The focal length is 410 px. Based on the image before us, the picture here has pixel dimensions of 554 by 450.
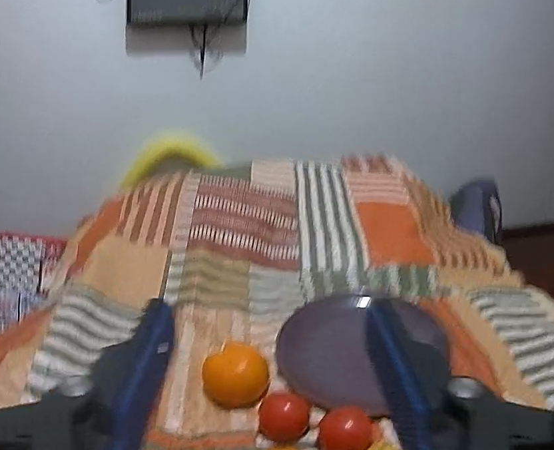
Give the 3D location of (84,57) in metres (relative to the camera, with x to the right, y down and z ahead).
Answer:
(-0.656, -0.562, 1.196)

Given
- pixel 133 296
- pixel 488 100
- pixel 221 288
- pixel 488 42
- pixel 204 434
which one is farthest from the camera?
pixel 488 100

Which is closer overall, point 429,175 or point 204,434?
point 204,434

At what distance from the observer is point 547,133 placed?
5.675 ft

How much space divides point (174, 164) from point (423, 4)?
1.131 m

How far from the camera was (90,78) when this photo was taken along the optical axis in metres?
1.234

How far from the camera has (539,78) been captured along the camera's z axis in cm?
158.4

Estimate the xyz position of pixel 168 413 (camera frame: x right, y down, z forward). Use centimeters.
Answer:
(-10.4, 18.4, 35.8)

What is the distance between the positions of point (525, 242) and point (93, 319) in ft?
7.076

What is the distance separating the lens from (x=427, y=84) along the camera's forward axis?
1493 millimetres

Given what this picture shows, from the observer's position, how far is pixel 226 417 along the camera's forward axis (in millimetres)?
357

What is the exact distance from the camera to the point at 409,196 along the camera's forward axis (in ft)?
2.559

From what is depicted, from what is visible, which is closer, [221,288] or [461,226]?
[221,288]

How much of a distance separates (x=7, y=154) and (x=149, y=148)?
56.0 centimetres

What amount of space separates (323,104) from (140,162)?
695mm

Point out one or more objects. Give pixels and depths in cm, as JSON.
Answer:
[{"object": "striped patchwork cloth", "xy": [244, 233], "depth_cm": 62.7}, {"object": "purple plate", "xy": [337, 363], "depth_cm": 41.8}]

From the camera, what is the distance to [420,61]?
56.80 inches

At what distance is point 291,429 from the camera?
1.065 ft
